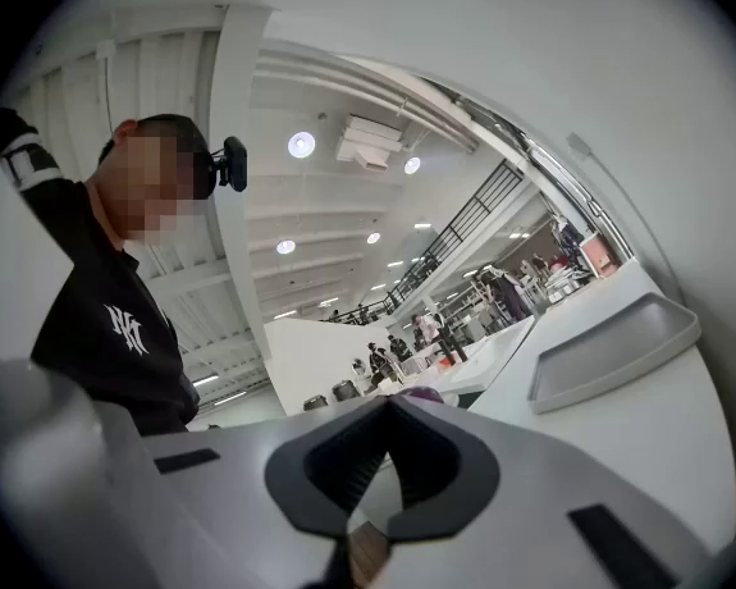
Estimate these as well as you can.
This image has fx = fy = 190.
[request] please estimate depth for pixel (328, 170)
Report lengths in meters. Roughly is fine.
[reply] That's 3.8 m.
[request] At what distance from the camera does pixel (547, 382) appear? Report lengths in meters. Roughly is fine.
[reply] 0.3 m or so.
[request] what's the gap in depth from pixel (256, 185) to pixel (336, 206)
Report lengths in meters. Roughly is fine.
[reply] Depth difference is 1.2 m.
